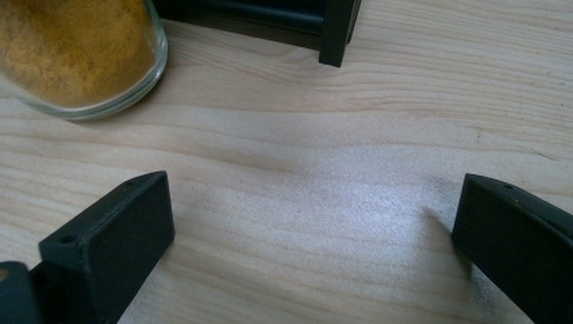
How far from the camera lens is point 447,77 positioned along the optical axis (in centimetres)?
10.2

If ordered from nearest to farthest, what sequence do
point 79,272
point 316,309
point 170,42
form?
1. point 79,272
2. point 316,309
3. point 170,42

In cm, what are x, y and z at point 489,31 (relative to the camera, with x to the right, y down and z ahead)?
(7.8, -5.0, 11.1)

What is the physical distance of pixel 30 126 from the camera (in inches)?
3.73

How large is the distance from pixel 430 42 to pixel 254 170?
0.082m

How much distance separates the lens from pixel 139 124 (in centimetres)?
9.5

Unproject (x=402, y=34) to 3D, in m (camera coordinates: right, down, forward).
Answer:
(0.044, -0.049, 0.112)

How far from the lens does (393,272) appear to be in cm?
7.3

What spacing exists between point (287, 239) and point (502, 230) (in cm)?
4.7

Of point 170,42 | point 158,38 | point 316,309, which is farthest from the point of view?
point 170,42

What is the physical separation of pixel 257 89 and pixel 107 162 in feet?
0.172

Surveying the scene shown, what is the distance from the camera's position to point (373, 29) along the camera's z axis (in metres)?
0.113

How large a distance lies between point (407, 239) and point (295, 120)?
4.8cm

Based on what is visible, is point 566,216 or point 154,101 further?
point 154,101

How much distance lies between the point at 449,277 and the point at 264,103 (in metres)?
0.073

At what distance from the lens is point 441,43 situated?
109 mm

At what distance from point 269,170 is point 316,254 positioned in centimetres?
2.7

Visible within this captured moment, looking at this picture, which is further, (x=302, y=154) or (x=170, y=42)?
(x=170, y=42)

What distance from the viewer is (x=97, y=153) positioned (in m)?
0.090

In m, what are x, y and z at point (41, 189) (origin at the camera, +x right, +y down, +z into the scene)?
(-0.071, 0.008, 0.084)

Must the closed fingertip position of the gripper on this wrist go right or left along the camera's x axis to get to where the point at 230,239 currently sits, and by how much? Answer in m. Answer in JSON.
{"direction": "left", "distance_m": 0.023}

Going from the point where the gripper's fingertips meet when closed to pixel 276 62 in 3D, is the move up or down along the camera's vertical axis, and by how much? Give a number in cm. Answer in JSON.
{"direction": "up", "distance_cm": 4.2}

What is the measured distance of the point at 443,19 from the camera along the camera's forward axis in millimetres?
115

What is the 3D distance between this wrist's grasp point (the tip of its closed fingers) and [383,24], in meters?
0.067

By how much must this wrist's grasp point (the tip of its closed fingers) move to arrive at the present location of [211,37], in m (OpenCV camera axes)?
(-0.038, -0.055, 0.001)

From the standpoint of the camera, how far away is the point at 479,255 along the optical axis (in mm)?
62

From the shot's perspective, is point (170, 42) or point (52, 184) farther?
point (170, 42)
